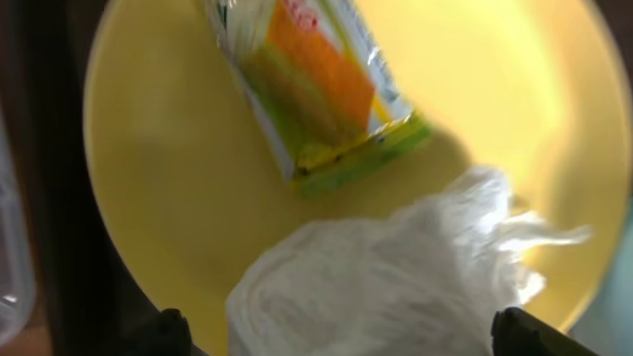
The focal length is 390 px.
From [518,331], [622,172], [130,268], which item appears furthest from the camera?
[622,172]

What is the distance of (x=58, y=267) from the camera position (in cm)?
12.8

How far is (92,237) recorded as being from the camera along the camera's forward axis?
0.131 metres

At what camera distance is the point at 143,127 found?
0.130m

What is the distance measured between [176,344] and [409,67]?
4.82 inches

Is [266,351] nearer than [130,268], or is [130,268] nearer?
[266,351]

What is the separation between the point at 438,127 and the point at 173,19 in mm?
101

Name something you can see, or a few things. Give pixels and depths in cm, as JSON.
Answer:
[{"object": "green-and-orange wrapper", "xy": [314, 74], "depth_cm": 12.9}, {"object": "crumpled white tissue", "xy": [373, 305], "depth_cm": 9.2}, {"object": "plate", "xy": [180, 202], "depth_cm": 13.3}]

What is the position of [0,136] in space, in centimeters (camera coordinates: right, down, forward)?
(-9.8, -1.3, 12.8)

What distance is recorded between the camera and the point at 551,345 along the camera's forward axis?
0.223 ft

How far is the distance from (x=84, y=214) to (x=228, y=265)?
5.0 cm

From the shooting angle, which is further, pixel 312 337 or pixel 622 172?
pixel 622 172

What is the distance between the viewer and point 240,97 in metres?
0.142

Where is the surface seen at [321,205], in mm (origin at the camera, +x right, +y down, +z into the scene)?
(2, 10, 140)

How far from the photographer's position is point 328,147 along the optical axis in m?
0.132

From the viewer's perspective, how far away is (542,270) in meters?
0.136

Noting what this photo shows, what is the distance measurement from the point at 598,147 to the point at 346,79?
99mm

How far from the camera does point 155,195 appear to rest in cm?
13.0
